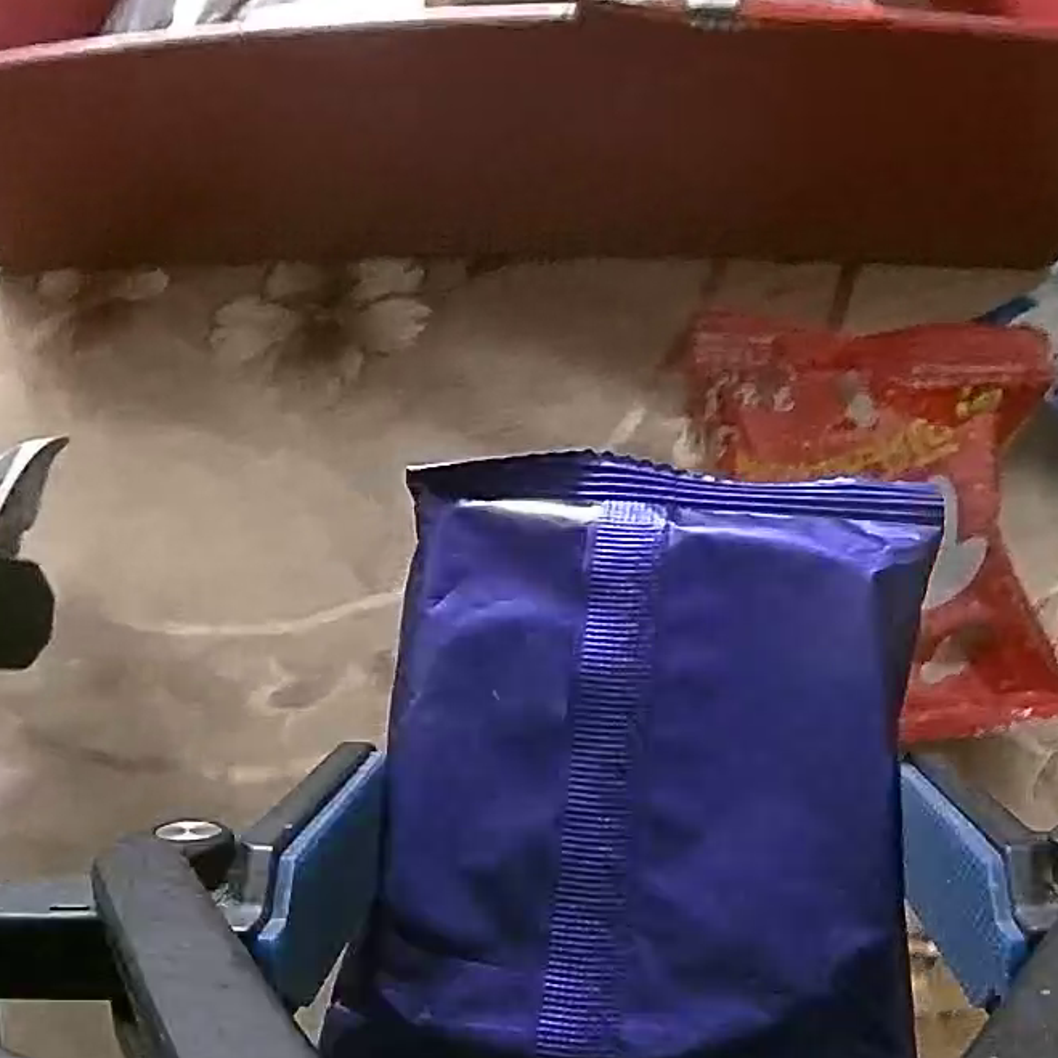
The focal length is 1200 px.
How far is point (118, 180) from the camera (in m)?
0.254
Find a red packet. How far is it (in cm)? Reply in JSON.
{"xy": [862, 447], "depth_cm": 21.8}
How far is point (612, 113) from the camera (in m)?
0.235
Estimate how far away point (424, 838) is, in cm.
12.0
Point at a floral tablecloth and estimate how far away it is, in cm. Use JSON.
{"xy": [333, 541], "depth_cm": 23.3}
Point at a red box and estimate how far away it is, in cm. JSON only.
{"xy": [492, 137], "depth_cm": 24.2}
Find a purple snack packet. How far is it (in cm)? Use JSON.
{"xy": [654, 779], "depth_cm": 12.0}
